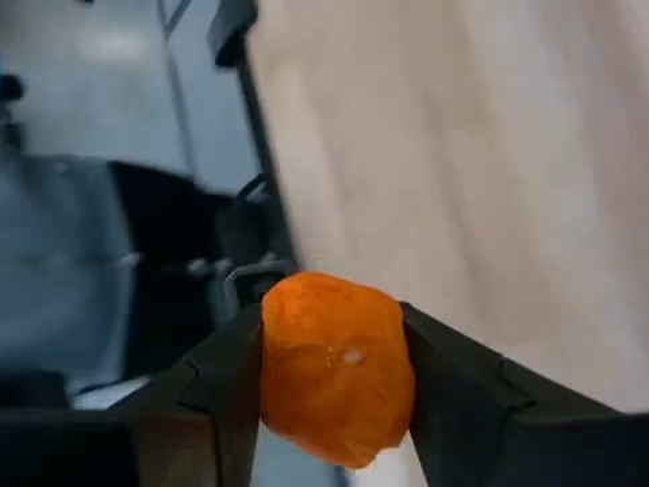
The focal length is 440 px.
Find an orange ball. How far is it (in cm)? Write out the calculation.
Location: (338, 376)
Opposite edges: (263, 368), (413, 371)
Size in the image = √((413 − 263)² + (371 − 368)²) = 150 px
True size ≈ 3.0 cm
Depth = focal length × true size ÷ size in the image = 440 × 3.0 ÷ 150 = 8.8 cm
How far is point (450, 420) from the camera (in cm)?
7.3
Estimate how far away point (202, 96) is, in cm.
200.2
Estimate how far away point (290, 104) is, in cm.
25.9
